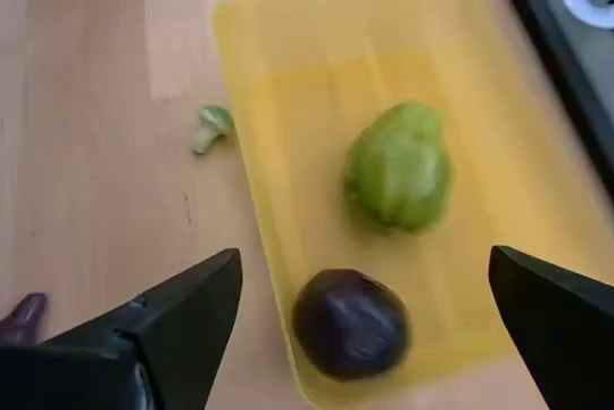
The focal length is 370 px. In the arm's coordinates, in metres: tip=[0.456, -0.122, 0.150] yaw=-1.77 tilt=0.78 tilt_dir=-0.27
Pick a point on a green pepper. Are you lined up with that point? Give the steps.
Green pepper: pixel (400, 167)
Spot straight below the gripper: (333, 311)
Offset right in the image ≈ 0.042 m
Offset up in the image ≈ 0.087 m
Image right, in the arm's axes = (cos(yaw), sin(yaw)) = (cos(-1.77), sin(-1.77)) = (-0.198, -0.980)
Image up, in the arm's axes = (-sin(yaw), cos(yaw)) = (0.980, -0.198)
Move = offset right * image right + offset up * image up = 0.042 * (-0.198, -0.980) + 0.087 * (0.980, -0.198) = (0.077, -0.058) m
New position = tip + move = (0.456, -0.122) + (0.077, -0.058) = (0.533, -0.180) m
Distance to move = sqrt(0.077^2 + (-0.058)^2) = 0.096 m
Lined up (within 0.02 m)? 0.096 >= 0.02, so no
